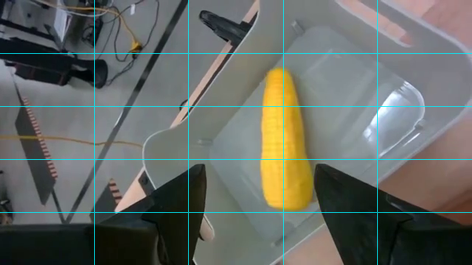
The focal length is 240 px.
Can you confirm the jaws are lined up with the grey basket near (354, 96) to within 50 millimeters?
No
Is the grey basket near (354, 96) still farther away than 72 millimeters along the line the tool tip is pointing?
Yes
